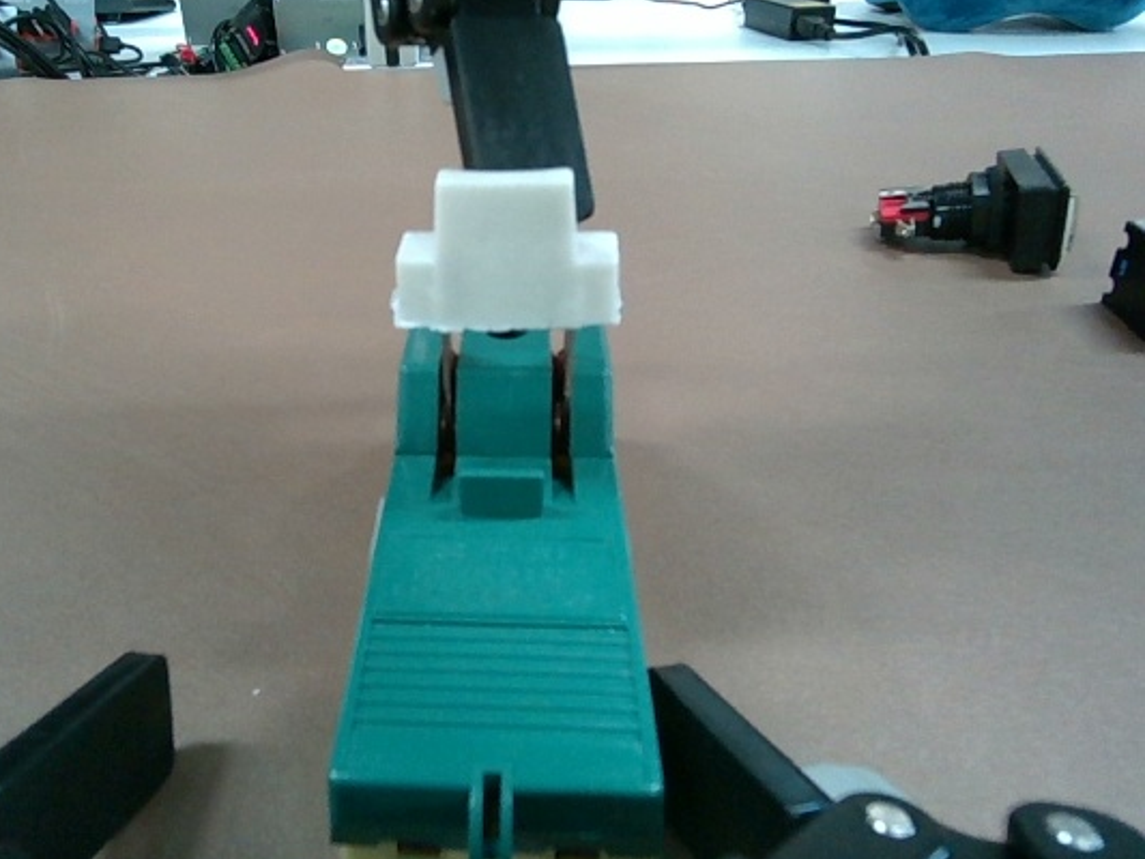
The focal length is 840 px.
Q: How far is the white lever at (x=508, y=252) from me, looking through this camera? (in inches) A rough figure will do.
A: 6 in
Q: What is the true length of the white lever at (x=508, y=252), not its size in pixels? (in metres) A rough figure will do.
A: 0.04 m
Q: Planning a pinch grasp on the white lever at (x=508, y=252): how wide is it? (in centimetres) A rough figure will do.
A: 3 cm
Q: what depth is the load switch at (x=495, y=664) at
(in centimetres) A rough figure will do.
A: 12 cm
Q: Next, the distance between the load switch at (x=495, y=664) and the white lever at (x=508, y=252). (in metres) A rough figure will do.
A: 0.07 m
